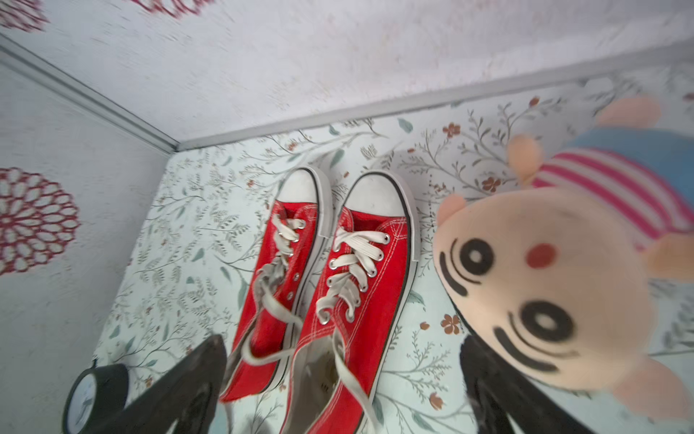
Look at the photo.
The lateral shift required before the jaws line up with the shoe at (x=268, y=330) is 3.0 in to the left.
Depth-wise, along the approach, the white toe cap at (x=374, y=198) lies in front of the fingers by 6.8 in.
Relative to the gripper, the white toe cap at (x=374, y=198) is on the right.
For the fingertips to be even with the shoe at (x=268, y=330), the arm must advance 4.1 in.
